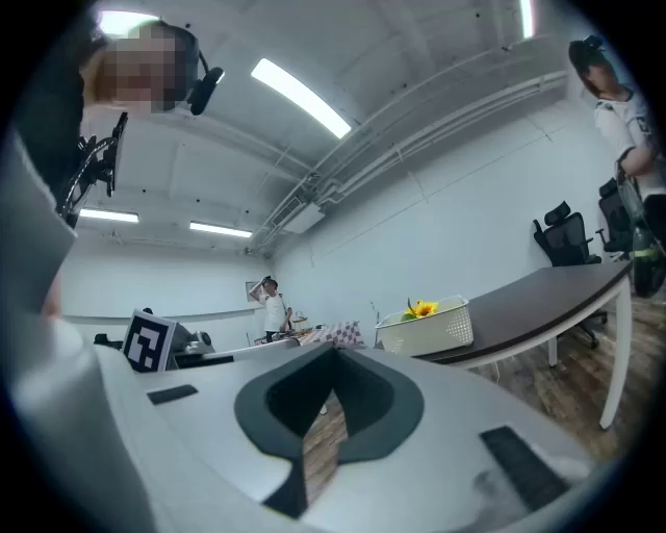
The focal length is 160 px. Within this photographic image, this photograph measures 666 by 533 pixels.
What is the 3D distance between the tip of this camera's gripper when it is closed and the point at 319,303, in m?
3.254

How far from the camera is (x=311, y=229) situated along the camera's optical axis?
136.97 inches

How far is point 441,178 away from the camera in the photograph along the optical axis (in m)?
1.839

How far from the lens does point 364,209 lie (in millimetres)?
2645

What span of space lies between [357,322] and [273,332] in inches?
50.43

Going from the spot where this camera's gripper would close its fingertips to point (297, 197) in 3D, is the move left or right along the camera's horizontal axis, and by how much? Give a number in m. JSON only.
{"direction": "left", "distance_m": 0.630}

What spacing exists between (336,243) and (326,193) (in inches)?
37.71

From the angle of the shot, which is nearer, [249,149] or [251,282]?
[249,149]

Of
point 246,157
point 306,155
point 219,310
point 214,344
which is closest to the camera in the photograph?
point 246,157

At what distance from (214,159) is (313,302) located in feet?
10.496

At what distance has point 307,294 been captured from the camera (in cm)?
349.5

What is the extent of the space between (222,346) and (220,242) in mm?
2450

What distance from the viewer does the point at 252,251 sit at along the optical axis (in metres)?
3.827

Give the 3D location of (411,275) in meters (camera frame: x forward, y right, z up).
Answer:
(2.130, 1.111, -0.186)

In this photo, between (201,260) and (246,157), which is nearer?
(246,157)

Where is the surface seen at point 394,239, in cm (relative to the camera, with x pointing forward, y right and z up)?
(230.0, 92.2, 34.5)

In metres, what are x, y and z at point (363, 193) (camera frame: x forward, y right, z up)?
(2.653, 0.520, 1.245)

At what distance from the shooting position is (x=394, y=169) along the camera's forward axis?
228.6 cm

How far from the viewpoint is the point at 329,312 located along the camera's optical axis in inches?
121.12

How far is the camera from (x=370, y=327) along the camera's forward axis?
2.493 metres

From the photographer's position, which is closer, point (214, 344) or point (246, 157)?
point (246, 157)

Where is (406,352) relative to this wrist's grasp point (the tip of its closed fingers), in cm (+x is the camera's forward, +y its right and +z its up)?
(38.1, 26.3, -26.8)

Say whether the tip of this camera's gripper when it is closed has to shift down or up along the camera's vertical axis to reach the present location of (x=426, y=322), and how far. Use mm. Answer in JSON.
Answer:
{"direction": "down", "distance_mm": 141}

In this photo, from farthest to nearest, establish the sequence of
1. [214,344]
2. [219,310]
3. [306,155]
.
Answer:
[219,310] > [214,344] > [306,155]

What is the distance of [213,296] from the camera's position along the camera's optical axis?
3088mm

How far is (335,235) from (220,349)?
3.528 m

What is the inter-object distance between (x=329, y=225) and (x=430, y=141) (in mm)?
2264
